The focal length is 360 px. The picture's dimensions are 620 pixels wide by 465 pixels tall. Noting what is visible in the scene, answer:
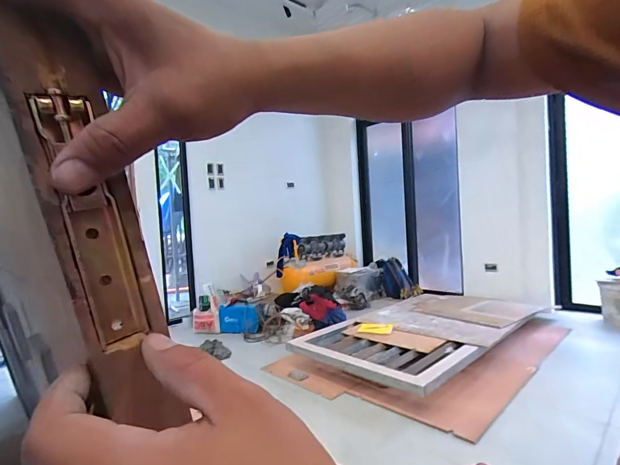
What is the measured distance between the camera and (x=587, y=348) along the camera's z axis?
215.9cm

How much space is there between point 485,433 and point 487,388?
42.1 centimetres

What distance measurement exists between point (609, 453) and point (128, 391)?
5.827 ft

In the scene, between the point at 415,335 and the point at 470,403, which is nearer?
the point at 470,403

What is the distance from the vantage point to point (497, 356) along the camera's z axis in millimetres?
2110

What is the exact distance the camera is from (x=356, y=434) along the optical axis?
1.407 m

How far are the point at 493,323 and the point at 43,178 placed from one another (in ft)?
8.660

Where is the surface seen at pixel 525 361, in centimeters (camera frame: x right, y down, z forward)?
(127.5, 76.5, 210.6)

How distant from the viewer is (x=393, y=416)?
1.550 metres

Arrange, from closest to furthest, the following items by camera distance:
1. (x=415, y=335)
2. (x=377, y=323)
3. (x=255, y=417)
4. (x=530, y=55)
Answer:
(x=255, y=417)
(x=530, y=55)
(x=415, y=335)
(x=377, y=323)

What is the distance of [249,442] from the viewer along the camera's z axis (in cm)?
14.9

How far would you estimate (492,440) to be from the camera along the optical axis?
138.6 centimetres

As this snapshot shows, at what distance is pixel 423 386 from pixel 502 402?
493mm

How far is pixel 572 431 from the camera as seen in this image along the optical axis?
140.8 cm

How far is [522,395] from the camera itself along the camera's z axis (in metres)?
1.640

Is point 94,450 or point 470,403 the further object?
point 470,403

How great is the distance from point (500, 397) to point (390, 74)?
192.1 cm

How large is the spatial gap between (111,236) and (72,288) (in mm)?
33

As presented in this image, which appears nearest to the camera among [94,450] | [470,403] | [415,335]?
[94,450]

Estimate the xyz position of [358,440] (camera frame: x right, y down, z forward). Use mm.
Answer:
(185, 800, 1368)

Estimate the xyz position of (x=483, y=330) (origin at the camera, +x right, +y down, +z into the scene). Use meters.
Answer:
(1.057, 0.596, 2.166)

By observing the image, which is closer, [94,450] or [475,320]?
[94,450]

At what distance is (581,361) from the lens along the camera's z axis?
77.65 inches
